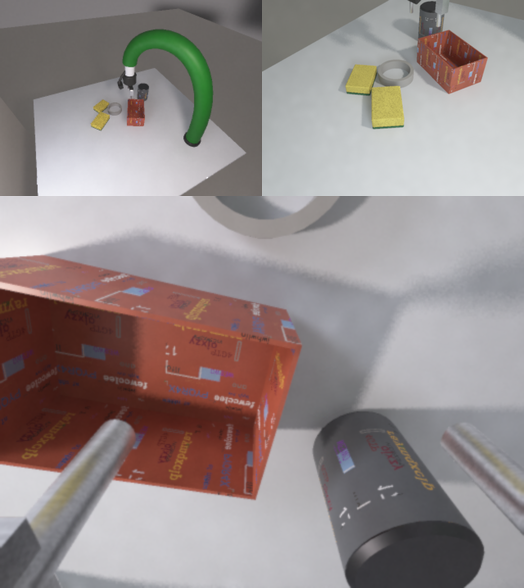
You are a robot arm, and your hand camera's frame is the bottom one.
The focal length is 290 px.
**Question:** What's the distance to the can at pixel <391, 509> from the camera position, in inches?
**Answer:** Its depth is about 5.9 inches.

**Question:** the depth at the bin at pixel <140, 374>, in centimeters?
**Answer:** About 21.1 centimeters.

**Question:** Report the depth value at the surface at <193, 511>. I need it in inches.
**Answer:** Its depth is about 11.3 inches.

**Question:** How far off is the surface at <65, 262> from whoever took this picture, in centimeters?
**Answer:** Maybe 17.0 centimeters.

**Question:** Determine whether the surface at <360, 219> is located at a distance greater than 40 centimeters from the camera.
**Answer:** No.

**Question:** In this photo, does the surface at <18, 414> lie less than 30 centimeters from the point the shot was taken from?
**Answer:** Yes.

